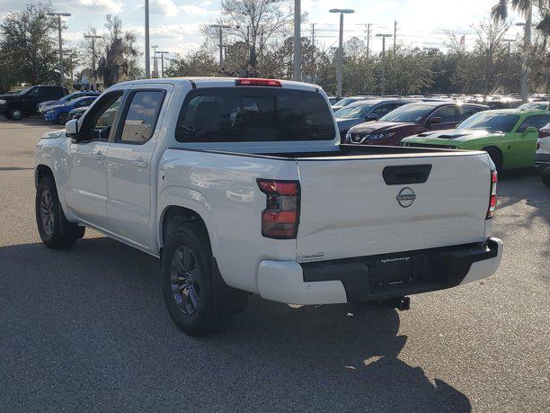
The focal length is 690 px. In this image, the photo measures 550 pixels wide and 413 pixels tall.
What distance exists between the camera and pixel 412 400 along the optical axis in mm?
4067

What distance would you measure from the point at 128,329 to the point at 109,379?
92cm

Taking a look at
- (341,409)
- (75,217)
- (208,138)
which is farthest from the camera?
(75,217)

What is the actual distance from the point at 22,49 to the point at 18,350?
56962 mm

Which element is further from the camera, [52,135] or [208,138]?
[52,135]

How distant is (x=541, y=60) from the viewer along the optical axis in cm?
2429

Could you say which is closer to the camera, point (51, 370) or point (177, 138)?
point (51, 370)

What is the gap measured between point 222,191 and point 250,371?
1179mm

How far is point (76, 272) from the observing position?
6874 mm

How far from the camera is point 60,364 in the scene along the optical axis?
14.9 ft

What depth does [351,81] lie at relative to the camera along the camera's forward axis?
56823 mm

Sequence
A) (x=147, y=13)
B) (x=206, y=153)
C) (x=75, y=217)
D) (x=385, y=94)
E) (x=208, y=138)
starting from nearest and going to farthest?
(x=206, y=153)
(x=208, y=138)
(x=75, y=217)
(x=147, y=13)
(x=385, y=94)

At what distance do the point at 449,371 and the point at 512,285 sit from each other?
236cm

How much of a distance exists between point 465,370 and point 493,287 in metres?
2.15

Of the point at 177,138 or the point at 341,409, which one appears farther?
the point at 177,138

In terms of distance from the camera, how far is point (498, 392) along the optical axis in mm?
4190

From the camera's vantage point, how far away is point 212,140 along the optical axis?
5.77 meters

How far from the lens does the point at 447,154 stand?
472cm

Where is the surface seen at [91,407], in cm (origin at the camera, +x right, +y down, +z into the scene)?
(-104, 114, 393)

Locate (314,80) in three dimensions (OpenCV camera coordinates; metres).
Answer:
(2.70, -8.69, 47.91)

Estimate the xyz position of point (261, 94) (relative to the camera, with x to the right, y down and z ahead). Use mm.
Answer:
(-120, -962, 5991)

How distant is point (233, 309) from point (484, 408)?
1795 mm

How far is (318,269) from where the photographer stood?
13.8 ft
